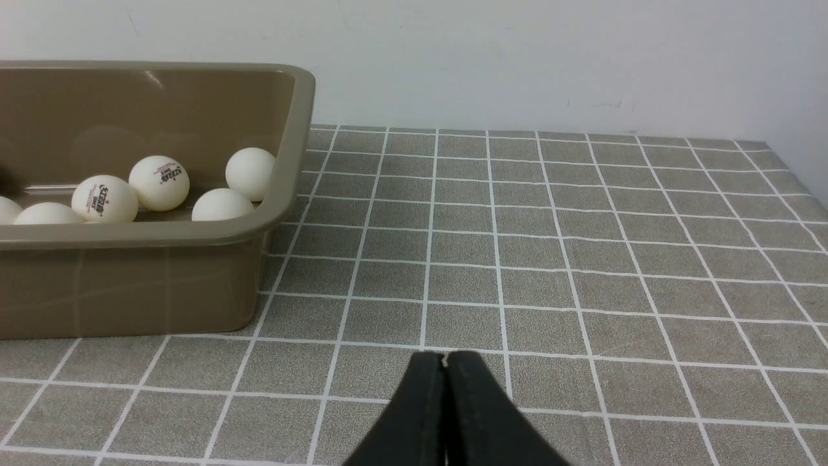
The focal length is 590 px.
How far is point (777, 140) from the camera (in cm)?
58.8
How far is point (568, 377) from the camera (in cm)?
32.0
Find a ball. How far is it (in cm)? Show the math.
Location: (159, 180)
Edges: (146, 157), (174, 208)
Size in pixels = sqrt((174 - 146)**2 + (208 - 157)**2) = 58 px
Physical size ~ 4.1 cm
Depth = focal length * physical size / size in pixels = 590 * 4.1 / 58 = 41.7 cm
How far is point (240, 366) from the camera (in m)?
0.319
